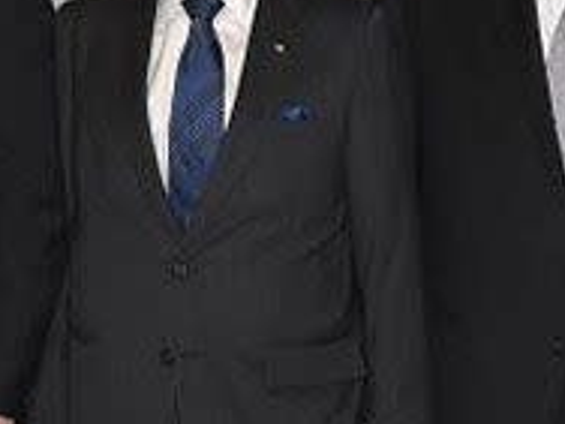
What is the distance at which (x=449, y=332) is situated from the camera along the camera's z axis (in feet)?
8.62

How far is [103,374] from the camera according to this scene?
2.57 m

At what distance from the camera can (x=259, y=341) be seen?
2520 millimetres

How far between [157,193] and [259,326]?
23 centimetres

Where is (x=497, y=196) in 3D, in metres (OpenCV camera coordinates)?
(0.30, -0.02, 2.56)

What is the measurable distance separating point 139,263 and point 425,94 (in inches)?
18.8

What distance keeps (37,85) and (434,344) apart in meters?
0.69

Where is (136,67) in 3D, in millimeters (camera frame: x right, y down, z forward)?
(-207, -204, 2580)

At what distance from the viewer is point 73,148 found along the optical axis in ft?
8.64

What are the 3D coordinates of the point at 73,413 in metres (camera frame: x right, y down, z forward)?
(-0.30, 0.29, 2.62)

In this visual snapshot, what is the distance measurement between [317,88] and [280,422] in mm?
464

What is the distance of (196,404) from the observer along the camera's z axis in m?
2.53

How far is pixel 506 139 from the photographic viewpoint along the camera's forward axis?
255 centimetres

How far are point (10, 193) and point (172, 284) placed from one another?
29 cm

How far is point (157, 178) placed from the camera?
2526mm

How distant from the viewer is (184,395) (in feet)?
8.30

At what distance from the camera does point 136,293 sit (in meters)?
2.54

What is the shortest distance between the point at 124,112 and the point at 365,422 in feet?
1.83
